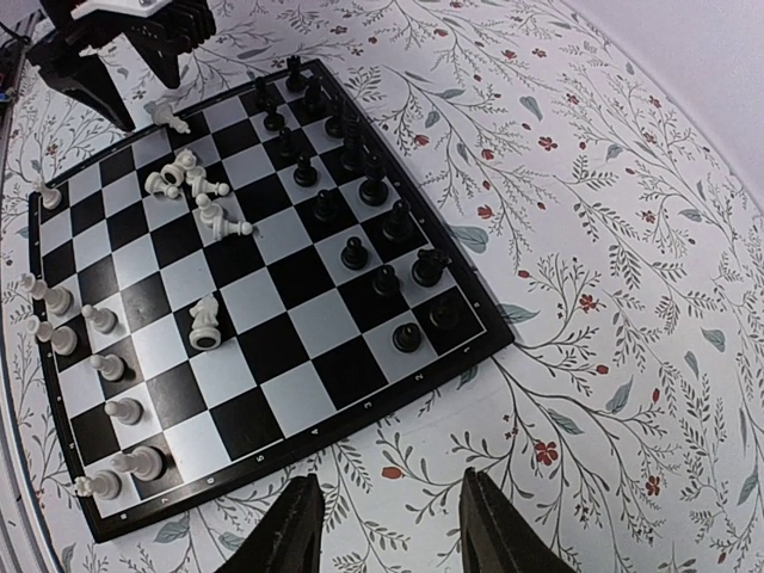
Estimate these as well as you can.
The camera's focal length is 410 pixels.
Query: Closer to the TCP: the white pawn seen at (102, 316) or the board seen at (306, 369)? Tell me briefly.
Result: Closest is the board.
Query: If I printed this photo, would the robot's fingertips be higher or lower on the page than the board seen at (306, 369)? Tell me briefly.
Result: The robot's fingertips are lower in the photo.
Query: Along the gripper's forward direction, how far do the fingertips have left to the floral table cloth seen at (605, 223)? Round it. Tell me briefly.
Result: Approximately 0.21 metres.
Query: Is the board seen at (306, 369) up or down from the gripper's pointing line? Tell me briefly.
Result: You'd move down.
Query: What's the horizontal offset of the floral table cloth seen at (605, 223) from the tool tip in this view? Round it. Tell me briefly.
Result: 0.17 metres to the right.
